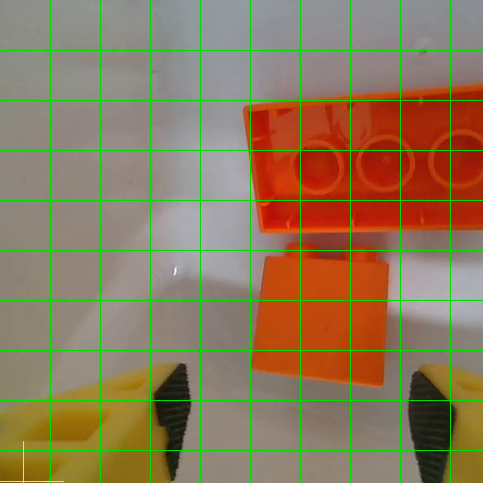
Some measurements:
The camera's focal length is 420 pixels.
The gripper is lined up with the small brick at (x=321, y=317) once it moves 1 cm right and 1 cm up.
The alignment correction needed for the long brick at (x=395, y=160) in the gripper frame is 2 cm right and 4 cm up.
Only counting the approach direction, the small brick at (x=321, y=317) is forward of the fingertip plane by 1 cm.
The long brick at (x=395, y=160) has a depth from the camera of 10 cm.
